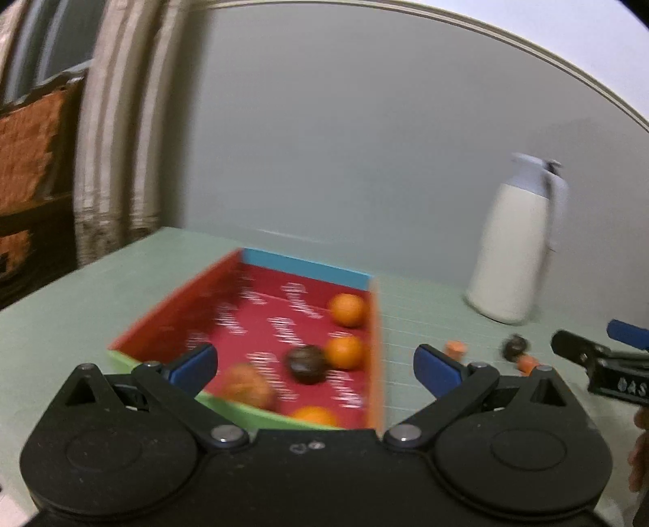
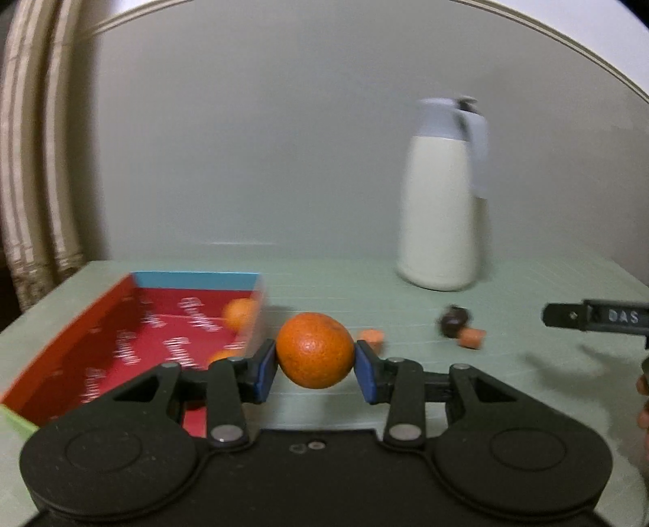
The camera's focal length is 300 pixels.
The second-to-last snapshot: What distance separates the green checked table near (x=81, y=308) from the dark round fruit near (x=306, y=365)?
Estimated: 26.2 cm.

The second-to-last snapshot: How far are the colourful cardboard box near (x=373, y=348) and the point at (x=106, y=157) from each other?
Straight line: 57.7 cm.

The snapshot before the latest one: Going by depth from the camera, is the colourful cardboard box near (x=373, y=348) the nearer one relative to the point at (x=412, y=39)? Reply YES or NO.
YES.

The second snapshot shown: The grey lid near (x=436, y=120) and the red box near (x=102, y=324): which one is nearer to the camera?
The red box, I think.

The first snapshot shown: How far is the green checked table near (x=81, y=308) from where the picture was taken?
Roughly 26.3 cm.

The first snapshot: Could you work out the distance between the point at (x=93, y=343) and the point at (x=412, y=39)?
Best guess: 67.5 cm.

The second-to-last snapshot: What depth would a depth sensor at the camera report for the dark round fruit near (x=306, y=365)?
Estimated at 23.9 cm.

